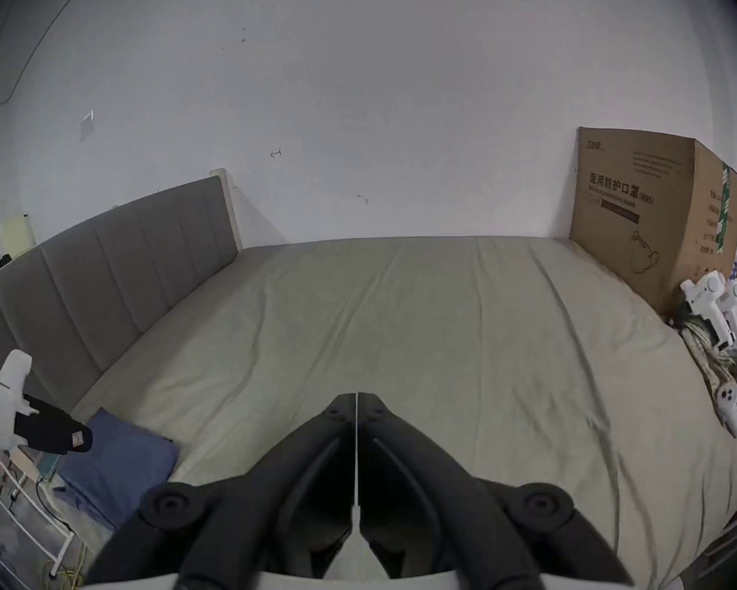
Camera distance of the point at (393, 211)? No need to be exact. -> Estimated at 1.01 m.
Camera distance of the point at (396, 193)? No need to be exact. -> Estimated at 0.97 m.
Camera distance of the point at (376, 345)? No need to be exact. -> Estimated at 0.49 m.
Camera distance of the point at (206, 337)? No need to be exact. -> Estimated at 0.54 m.
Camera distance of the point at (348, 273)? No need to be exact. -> Estimated at 0.77 m.
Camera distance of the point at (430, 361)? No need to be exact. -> Estimated at 0.44 m.
